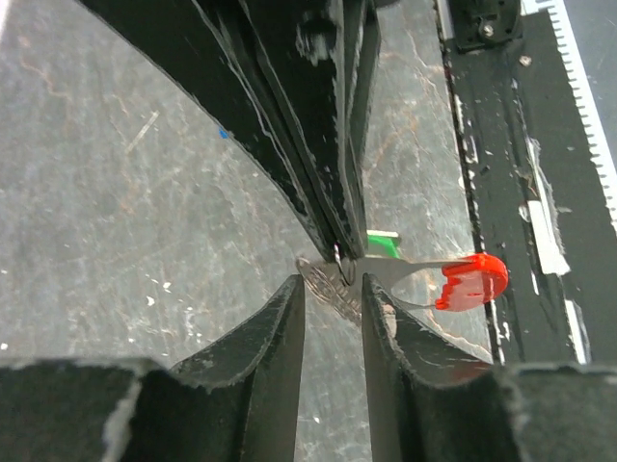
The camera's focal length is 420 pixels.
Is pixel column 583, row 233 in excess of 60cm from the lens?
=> no
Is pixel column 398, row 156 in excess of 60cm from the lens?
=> no
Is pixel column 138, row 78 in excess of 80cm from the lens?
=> no
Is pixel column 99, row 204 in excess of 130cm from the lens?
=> no
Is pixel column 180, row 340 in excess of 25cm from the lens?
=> yes
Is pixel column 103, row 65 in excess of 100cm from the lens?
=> no
